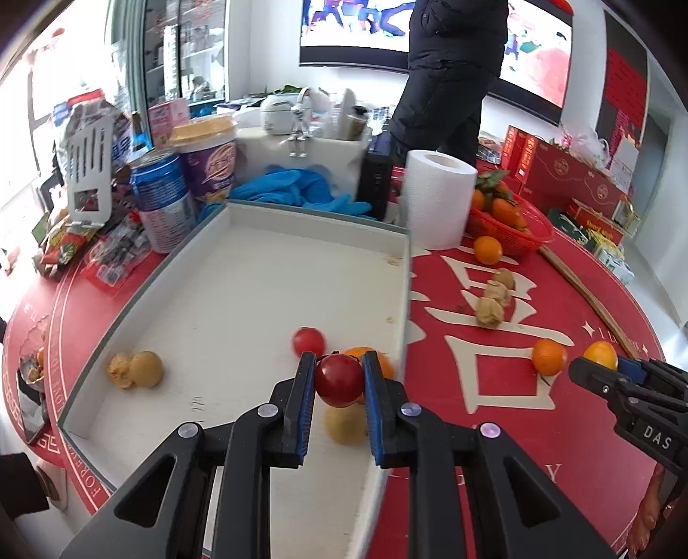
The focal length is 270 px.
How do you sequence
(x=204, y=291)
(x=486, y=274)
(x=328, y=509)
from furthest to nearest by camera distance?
(x=486, y=274)
(x=204, y=291)
(x=328, y=509)

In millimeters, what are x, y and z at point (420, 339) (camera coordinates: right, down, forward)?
(67, 37, 204)

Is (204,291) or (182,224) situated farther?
(182,224)

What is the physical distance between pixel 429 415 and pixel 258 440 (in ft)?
0.170

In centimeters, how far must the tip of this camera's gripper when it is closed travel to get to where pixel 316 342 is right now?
4.3

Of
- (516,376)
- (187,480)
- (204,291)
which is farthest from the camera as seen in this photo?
(204,291)

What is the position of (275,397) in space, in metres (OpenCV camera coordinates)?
(-0.022, 0.036, 0.086)

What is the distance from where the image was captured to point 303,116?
0.239m

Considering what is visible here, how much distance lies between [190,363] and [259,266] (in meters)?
0.115

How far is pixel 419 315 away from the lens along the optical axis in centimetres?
22.2

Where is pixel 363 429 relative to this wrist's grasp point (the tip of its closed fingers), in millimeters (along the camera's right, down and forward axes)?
(15, 41, 2)

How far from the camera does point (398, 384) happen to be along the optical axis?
9.4cm

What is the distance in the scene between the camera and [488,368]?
7.31 inches

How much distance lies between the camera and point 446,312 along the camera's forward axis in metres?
0.226

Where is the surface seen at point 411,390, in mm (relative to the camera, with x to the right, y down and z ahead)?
(52, 68, 173)

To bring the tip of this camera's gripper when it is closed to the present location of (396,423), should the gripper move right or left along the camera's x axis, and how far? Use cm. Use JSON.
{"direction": "right", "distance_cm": 1.9}

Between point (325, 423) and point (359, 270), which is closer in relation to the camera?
point (325, 423)

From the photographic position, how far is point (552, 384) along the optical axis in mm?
171

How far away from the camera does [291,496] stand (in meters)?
0.117

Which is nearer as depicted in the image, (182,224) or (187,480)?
(187,480)

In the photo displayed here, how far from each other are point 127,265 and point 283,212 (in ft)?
0.645

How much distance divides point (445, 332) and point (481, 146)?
62.04 inches

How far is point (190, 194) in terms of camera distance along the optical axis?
0.251 metres

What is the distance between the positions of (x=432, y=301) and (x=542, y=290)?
0.169 metres

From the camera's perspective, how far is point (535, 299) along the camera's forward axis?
0.246 m

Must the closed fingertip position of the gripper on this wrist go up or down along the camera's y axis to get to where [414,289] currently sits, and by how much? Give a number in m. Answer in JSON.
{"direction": "up", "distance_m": 0.039}

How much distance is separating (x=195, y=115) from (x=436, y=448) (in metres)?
2.350
